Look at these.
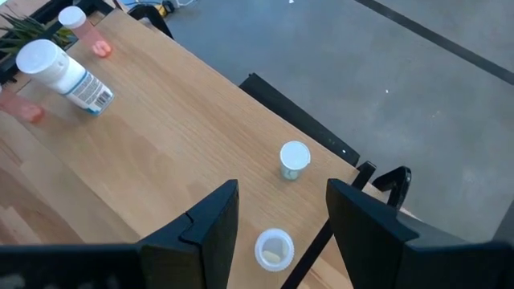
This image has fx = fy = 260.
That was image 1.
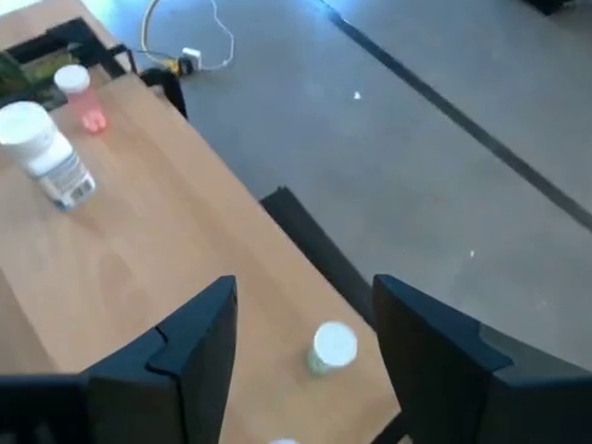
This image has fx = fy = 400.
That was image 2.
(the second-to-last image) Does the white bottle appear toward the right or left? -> Left
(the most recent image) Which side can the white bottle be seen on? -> Left
